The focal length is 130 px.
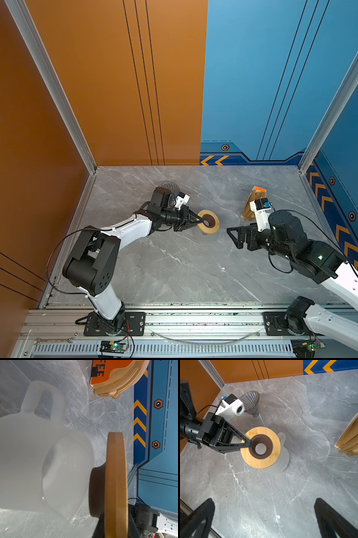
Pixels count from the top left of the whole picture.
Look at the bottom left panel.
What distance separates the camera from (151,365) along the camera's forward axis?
535mm

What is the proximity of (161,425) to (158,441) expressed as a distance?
0.261 ft

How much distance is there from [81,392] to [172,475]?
2.120 ft

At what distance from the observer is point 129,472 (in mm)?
627

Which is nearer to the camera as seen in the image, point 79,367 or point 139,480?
point 79,367

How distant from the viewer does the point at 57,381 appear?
0.698 ft

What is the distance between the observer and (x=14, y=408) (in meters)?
0.170

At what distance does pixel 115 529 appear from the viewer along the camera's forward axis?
63 millimetres

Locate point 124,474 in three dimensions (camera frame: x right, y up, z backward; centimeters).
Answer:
(2.0, -1.3, -6.9)

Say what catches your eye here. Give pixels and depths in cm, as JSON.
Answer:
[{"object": "white jug", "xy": [17, 458], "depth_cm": 12.0}]

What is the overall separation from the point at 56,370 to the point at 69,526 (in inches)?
10.56

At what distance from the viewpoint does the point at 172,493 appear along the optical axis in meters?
0.654

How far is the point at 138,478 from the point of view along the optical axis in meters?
0.752

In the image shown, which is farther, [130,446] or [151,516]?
[130,446]

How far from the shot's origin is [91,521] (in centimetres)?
34.4

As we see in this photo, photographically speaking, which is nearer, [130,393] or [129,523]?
[129,523]

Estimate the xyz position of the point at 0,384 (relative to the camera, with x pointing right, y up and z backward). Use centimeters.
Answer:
(-9.0, 6.4, -15.6)
